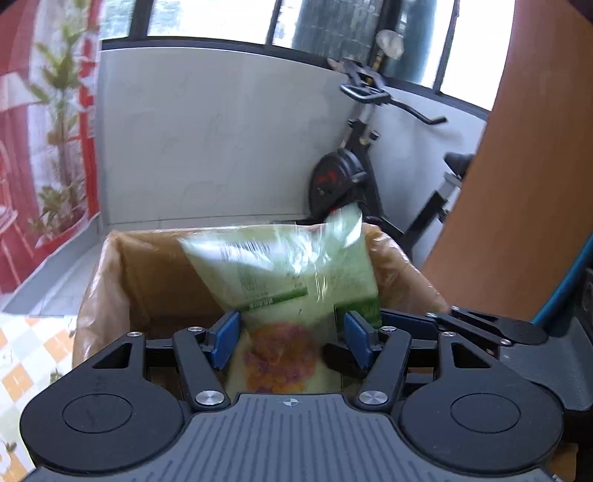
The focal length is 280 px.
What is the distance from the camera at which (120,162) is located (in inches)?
45.31

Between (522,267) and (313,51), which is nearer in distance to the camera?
(522,267)

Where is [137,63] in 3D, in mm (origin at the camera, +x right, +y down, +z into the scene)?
(-702, -881, 921)

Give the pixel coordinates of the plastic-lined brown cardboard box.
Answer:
[148,274]

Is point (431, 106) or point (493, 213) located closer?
point (493, 213)

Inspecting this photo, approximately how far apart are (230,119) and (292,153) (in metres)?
0.452

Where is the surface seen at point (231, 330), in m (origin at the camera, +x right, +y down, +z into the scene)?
(-0.026, 0.034, 0.119)

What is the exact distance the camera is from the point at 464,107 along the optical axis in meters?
0.903

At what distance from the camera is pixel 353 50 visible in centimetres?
148.6

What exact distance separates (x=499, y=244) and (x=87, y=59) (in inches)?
56.40

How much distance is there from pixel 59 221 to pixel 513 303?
4.562 feet

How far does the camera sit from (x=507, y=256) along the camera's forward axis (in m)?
0.412

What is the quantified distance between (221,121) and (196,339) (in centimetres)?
144.1

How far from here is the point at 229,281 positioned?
13.6 cm

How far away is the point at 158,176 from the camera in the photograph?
4.273 ft

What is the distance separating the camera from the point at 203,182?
1.456 m

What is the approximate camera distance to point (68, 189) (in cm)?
81.7

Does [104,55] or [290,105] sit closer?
[104,55]
